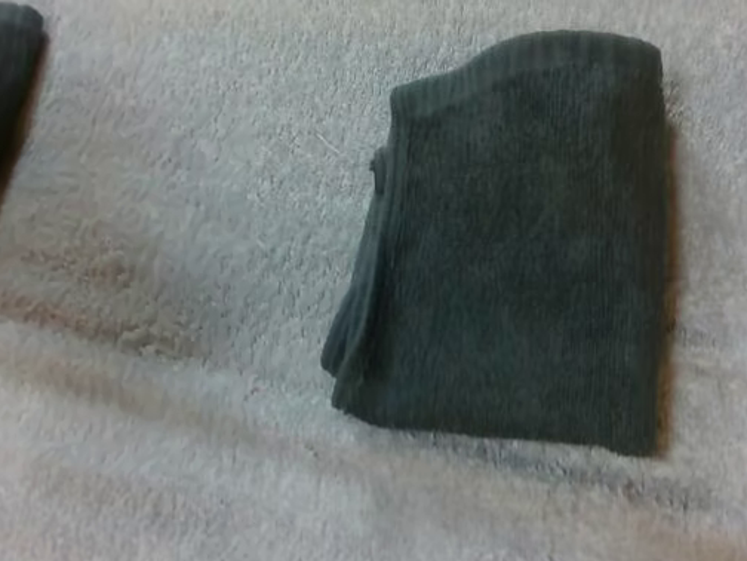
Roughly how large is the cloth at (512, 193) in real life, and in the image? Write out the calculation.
Actual span ~ 15.7 cm
Endpoints: (485, 436), (530, 35)
Span in pixels = sqrt((530 - 485)**2 + (436 - 35)**2) = 404 px
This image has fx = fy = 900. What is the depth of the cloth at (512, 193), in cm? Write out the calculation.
Distance = focal length * actual span / span in pixels = 900 * 15.7 / 404 = 35.0 cm
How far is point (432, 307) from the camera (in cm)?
35.2
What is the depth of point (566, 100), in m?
0.342
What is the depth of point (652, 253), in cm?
32.5
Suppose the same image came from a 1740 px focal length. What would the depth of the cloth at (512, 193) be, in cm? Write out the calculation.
Distance = focal length * actual span / span in pixels = 1740 * 15.7 / 404 = 67.6 cm
